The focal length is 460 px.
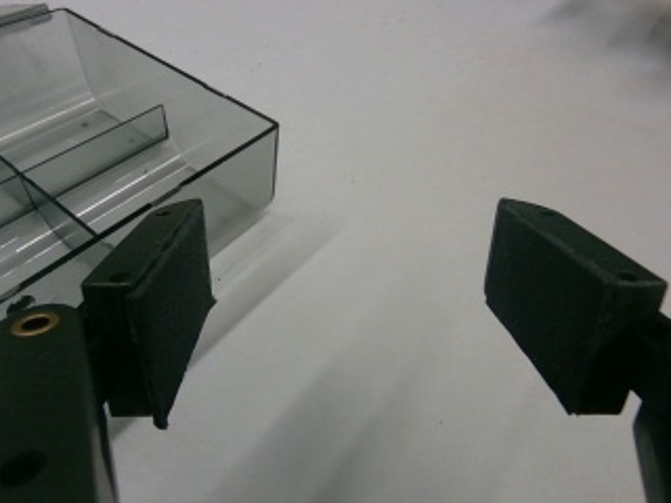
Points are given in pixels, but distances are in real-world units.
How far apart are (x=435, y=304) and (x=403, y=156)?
8.8 centimetres

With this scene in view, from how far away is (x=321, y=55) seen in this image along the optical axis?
0.936ft

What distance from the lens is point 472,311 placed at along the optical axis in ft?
0.54

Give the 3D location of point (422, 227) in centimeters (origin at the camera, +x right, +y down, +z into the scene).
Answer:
(3.6, -1.0, 19.0)

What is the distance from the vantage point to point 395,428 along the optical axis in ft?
0.43

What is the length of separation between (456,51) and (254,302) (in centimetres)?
24.5

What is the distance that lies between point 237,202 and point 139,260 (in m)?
0.08

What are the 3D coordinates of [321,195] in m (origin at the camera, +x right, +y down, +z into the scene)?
(-0.006, -0.024, 0.196)

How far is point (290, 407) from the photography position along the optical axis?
0.432 feet

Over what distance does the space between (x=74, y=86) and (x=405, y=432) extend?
20.7 centimetres

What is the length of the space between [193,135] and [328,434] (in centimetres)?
12.5

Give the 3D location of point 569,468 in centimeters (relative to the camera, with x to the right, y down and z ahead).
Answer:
(6.6, 6.1, 13.0)

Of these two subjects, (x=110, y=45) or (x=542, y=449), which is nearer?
(x=542, y=449)

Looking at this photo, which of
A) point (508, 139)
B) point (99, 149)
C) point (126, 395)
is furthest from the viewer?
point (508, 139)

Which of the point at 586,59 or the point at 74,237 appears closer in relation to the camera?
the point at 74,237

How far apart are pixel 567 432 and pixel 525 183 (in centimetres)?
12.1

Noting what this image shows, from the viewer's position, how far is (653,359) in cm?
7.1

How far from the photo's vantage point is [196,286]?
96 millimetres

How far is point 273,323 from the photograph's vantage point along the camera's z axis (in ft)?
0.49

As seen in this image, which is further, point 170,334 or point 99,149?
point 99,149

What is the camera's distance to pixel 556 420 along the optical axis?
5.50 inches

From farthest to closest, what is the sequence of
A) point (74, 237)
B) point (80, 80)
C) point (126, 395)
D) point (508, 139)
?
point (508, 139) > point (80, 80) > point (74, 237) > point (126, 395)

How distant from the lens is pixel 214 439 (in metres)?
0.12
